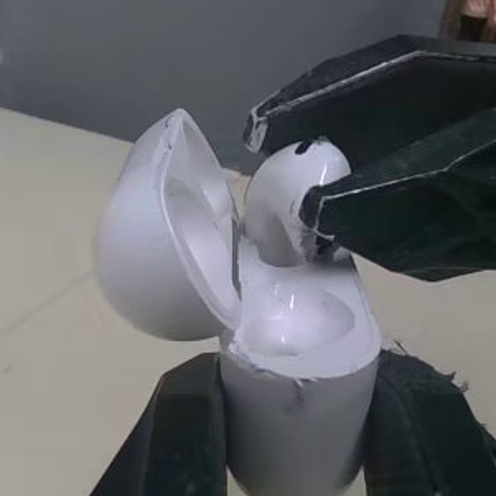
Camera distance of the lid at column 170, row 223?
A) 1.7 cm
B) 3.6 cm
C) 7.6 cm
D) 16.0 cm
C) 7.6 cm
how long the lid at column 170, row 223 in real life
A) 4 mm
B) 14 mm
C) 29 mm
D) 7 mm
C) 29 mm
